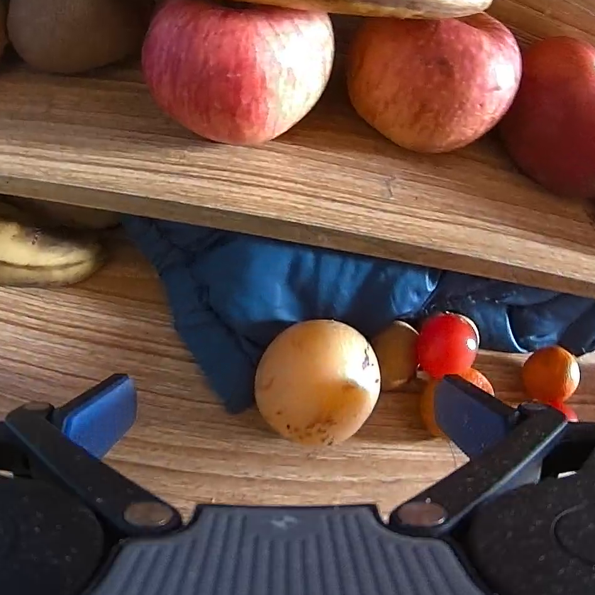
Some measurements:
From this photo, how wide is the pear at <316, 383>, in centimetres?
About 4.5 centimetres.
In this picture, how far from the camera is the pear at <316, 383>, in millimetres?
154 millimetres from the camera.
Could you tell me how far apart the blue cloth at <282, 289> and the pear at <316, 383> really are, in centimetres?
About 3.8 centimetres.
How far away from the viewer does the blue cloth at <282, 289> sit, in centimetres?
Depth: 17.3 centimetres.
